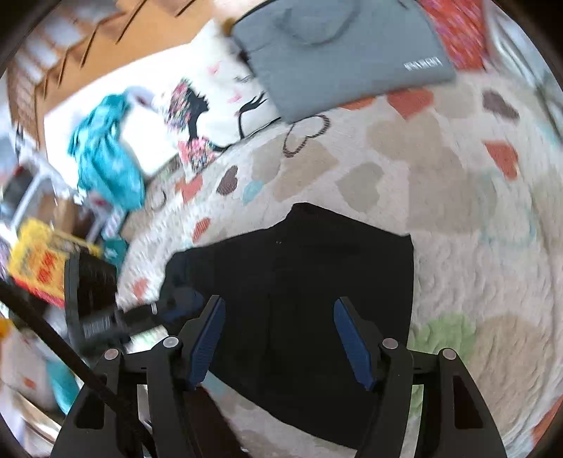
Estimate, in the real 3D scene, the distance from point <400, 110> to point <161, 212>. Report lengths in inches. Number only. 25.6
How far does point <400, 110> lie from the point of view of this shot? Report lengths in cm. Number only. 24.9
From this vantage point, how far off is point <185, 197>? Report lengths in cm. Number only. 55.7
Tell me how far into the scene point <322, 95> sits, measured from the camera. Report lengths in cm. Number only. 33.4
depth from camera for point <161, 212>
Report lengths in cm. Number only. 59.1
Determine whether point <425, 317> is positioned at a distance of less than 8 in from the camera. Yes.
